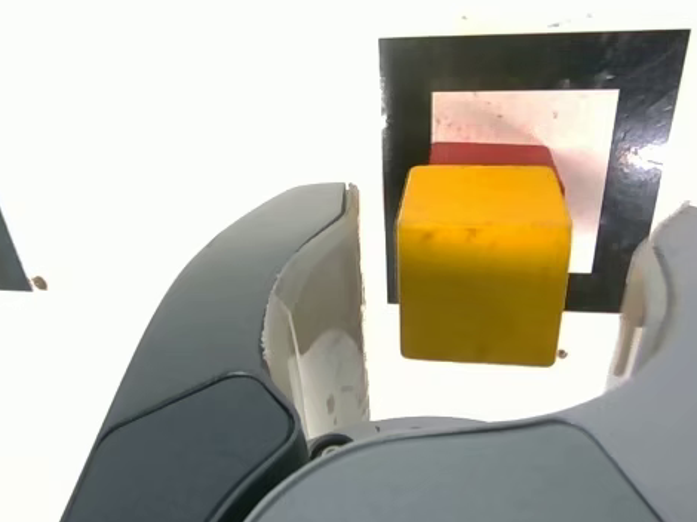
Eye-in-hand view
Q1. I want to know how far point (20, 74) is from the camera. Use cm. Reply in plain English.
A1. Along the camera's viewing axis, point (20, 74) is 22.2 cm out.

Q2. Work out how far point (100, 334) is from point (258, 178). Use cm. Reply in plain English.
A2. The straight-line distance between point (100, 334) and point (258, 178) is 12.3 cm.

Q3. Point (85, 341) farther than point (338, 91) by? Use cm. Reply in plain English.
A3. Along the optical axis, point (85, 341) is offset behind point (338, 91) by 8.3 cm.

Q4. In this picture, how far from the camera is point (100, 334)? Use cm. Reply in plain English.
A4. The distance between the camera and point (100, 334) comes out to 28.3 cm.

